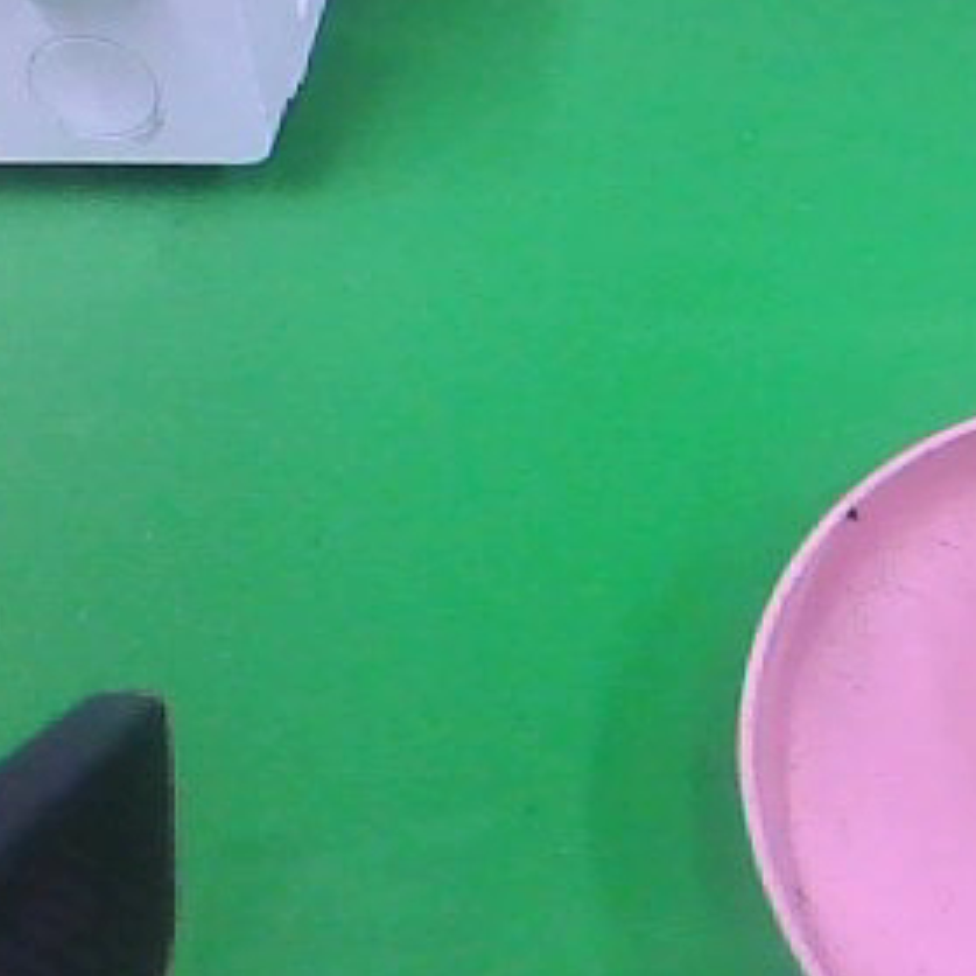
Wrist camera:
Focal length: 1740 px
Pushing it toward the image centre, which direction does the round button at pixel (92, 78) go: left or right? right
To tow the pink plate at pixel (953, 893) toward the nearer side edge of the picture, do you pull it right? yes
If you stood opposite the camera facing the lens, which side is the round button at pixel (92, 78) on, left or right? right
